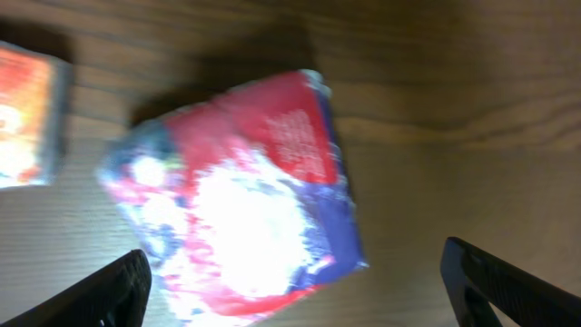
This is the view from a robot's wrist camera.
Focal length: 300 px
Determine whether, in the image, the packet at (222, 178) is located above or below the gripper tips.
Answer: In the image, the packet at (222, 178) is above the gripper tips.
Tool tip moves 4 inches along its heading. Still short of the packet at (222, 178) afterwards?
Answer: no
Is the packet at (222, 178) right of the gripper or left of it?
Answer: From what I can see, left.
